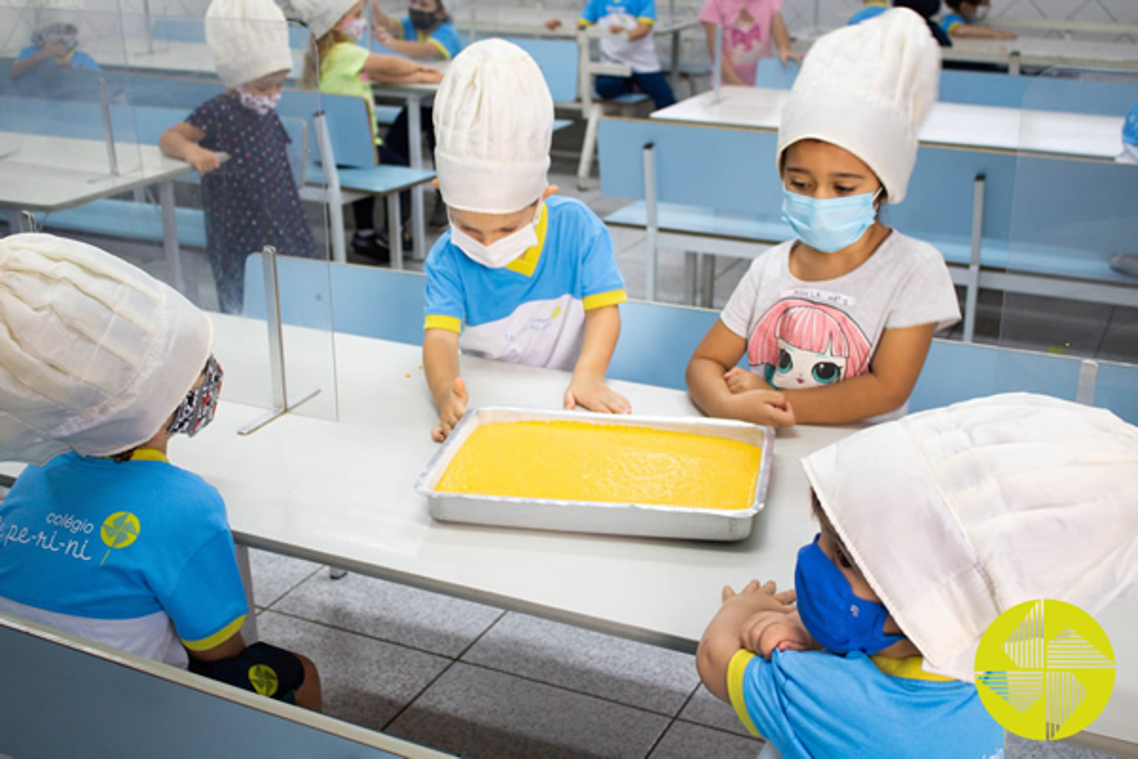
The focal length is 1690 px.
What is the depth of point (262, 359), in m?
2.456
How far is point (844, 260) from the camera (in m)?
2.398
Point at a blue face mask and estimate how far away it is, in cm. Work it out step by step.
Position in the image: (837, 608)
Edge pixels: (799, 551), (877, 651)
Span in the image = sqrt((877 - 799)^2 + (651 - 551)^2) = 127 px
Physical span ≈ 12.6 cm
Distance = focal length * physical span / span in the image = 1690 * 12.6 / 127 = 167.7 cm
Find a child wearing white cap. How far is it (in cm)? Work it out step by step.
Position in the image: (843, 251)
Edge pixels: (797, 422), (896, 8)
Span in the image = sqrt((896 - 797)^2 + (422 - 8)^2) = 426 px
Physical span ≈ 58.9 cm
Distance = focal length * physical span / span in the image = 1690 * 58.9 / 426 = 233.7 cm
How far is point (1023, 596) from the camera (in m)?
1.536
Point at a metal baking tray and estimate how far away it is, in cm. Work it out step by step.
Position in the image: (598, 509)
Edge pixels: (416, 482), (765, 486)
Span in the image = sqrt((765 - 416)^2 + (486 - 482)^2) = 349 px
Physical span ≈ 41.5 cm
Distance = focal length * physical span / span in the image = 1690 * 41.5 / 349 = 201.0 cm
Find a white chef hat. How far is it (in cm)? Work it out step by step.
Position in the image: (494, 129)
Edge pixels: (490, 211), (495, 40)
Span in the image = sqrt((495 - 490)^2 + (211 - 40)^2) = 171 px
Physical span ≈ 24.1 cm
Distance = focal length * physical span / span in the image = 1690 * 24.1 / 171 = 238.2 cm
